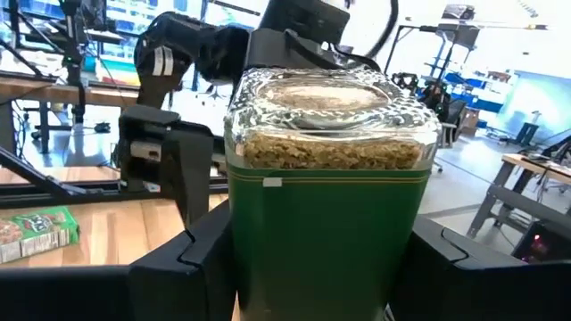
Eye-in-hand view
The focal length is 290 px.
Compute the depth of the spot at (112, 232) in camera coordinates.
~59.0 centimeters
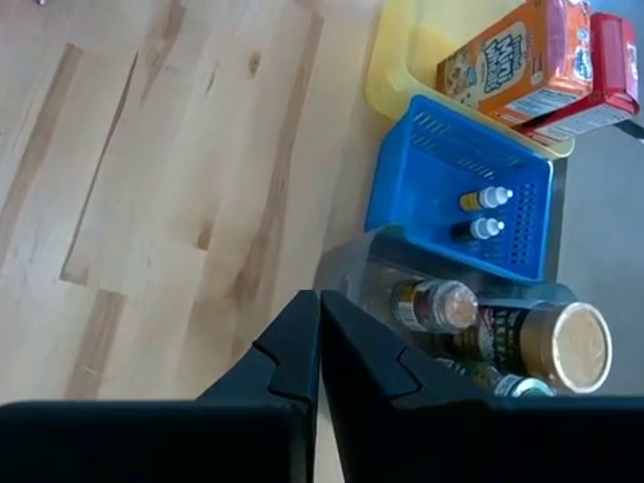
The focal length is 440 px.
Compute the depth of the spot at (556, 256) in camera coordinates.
~175.9 centimeters
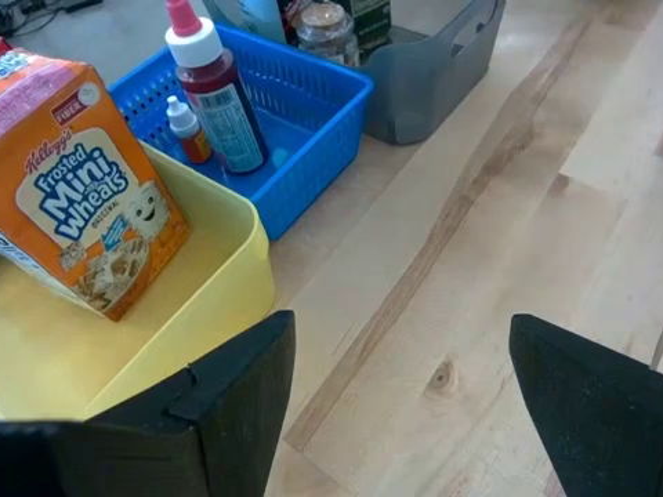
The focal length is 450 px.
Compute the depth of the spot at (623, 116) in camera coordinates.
~29.2 centimeters
